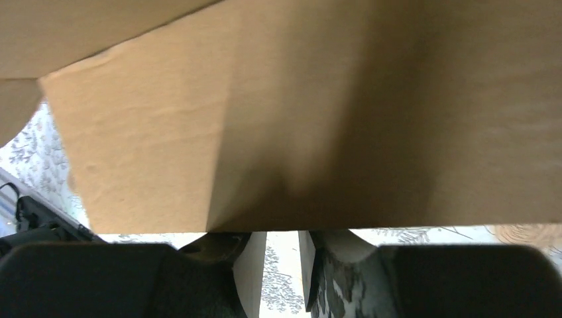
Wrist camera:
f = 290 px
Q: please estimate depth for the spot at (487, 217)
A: 2.9 in
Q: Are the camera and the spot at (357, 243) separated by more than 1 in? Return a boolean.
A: true
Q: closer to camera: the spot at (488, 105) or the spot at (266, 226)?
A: the spot at (488, 105)
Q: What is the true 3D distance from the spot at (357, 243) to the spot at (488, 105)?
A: 1.8 in
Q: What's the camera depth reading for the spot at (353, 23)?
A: 2.6 in
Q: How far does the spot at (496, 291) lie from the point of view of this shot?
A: 1.2 in
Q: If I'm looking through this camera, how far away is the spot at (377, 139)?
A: 2.9 in
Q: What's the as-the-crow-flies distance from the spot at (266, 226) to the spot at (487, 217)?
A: 2.4 in
